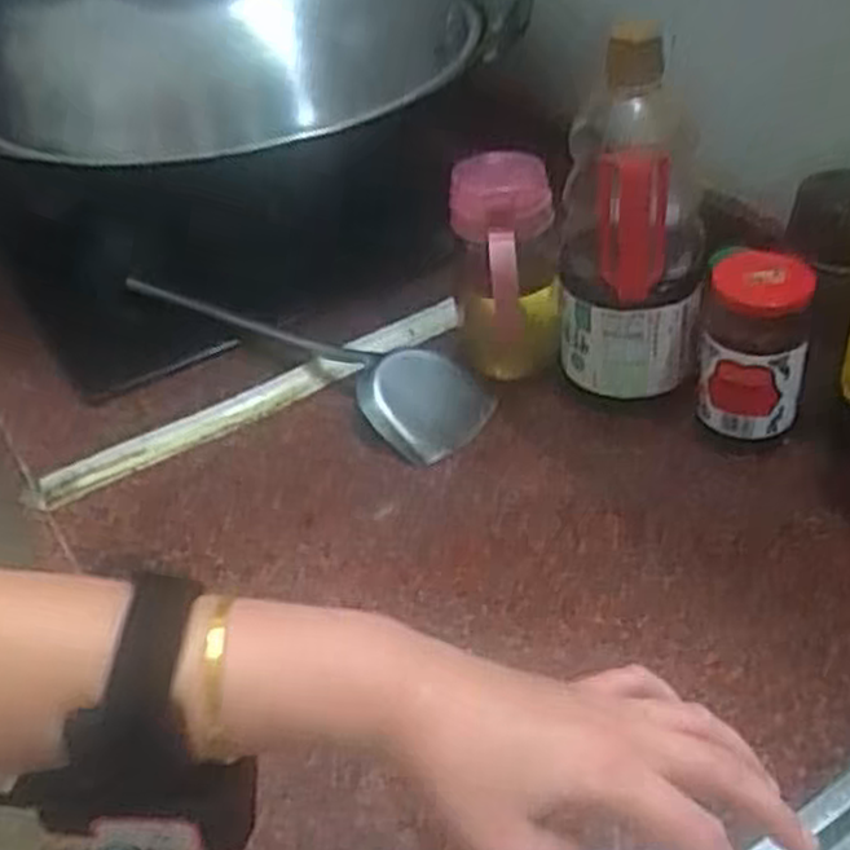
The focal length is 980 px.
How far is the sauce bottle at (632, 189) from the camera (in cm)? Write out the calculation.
Opposite edges: (632, 25), (632, 401)
Real size ≈ 26.8 cm
Apparent size = 401 − 25 = 376 px
Distance from the camera = focal length × real size / apparent size = 980 × 26.8 / 376 = 69.9 cm
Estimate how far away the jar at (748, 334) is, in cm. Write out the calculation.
Opposite edges: (764, 249), (742, 441)
Real size ≈ 13.5 cm
Apparent size = √((764 − 742)² + (441 − 249)²) = 193 px
Distance from the camera = focal length × real size / apparent size = 980 × 13.5 / 193 = 68.5 cm
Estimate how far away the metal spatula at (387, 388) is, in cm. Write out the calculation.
Opposite edges: (130, 278), (435, 463)
Real size ≈ 29.8 cm
Apparent size = √((435 − 130)² + (463 − 278)²) = 357 px
Distance from the camera = focal length × real size / apparent size = 980 × 29.8 / 357 = 81.8 cm
